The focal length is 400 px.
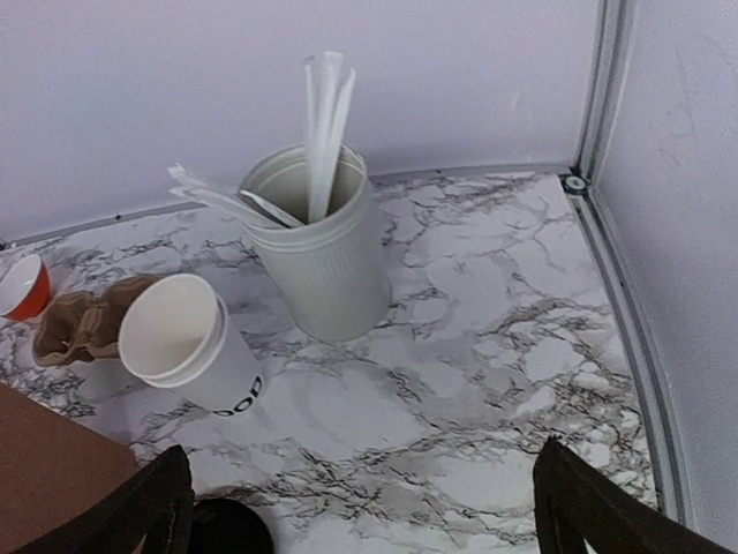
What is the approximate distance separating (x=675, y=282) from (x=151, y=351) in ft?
1.61

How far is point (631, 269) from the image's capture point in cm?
40.9

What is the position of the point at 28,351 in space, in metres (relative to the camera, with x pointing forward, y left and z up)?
(0.443, 0.494, -0.115)

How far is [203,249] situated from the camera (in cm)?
49.4

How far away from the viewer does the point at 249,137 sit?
500 mm

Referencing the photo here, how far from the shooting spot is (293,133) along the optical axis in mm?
493

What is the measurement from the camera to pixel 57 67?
0.39 metres

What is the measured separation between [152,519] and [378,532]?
248 mm

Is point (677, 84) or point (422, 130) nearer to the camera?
point (677, 84)

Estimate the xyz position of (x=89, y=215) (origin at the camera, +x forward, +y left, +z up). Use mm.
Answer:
(618, 503, 109)

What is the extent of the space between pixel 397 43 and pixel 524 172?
0.23 m

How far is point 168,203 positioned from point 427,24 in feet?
1.56

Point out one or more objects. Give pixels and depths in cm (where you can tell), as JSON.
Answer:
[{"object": "round black lid", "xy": [231, 529], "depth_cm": 27.2}, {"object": "white paper cup", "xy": [185, 344]}]

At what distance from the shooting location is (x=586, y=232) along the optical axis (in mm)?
429

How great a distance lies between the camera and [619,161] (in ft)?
1.35

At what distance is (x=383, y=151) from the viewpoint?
20.17 inches

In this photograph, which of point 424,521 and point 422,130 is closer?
point 424,521

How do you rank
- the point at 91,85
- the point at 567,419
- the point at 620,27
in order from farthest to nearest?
1. the point at 91,85
2. the point at 620,27
3. the point at 567,419
